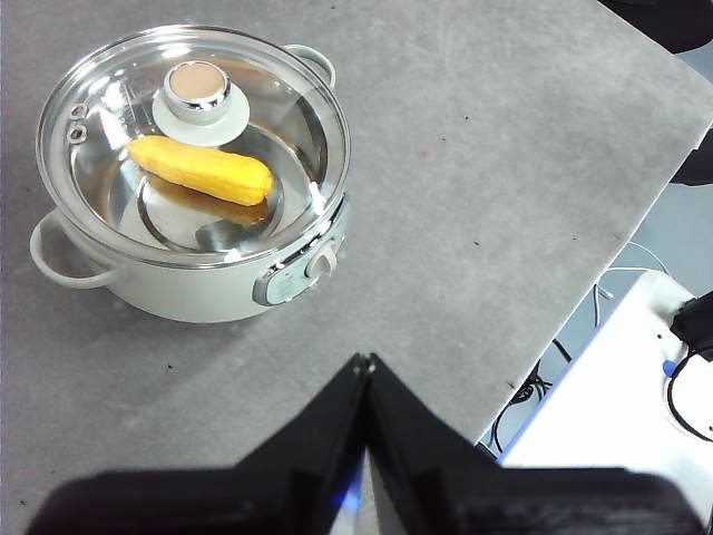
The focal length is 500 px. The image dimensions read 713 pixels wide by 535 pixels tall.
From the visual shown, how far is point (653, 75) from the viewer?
0.762 meters

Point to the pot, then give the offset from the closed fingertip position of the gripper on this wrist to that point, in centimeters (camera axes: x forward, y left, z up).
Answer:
[168,280], offset (25.0, 14.8, 1.8)

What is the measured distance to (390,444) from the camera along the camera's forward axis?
87 millimetres

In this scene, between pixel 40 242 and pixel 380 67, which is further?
pixel 380 67

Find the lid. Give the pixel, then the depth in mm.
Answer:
[195, 100], 357 mm

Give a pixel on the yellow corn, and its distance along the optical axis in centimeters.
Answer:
(202, 169), 45.7 centimeters

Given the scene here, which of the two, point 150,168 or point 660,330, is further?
point 660,330

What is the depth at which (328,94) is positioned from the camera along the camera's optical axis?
0.467m

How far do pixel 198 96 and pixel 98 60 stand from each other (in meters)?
0.135

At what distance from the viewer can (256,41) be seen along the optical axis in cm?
46.3

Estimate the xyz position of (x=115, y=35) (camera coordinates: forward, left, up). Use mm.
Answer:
(618, 303, 284)

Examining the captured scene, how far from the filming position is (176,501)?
0.053m

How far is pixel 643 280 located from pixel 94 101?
0.603 m

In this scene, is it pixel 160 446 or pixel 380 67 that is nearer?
pixel 160 446

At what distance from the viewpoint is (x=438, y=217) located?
23.05 inches

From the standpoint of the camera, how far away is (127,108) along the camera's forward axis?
0.447 meters

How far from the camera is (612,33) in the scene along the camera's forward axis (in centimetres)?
78.6

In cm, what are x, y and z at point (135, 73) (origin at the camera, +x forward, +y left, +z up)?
(44.0, 19.8, 16.9)

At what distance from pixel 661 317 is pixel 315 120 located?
1.469ft

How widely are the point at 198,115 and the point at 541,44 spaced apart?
1.916 ft
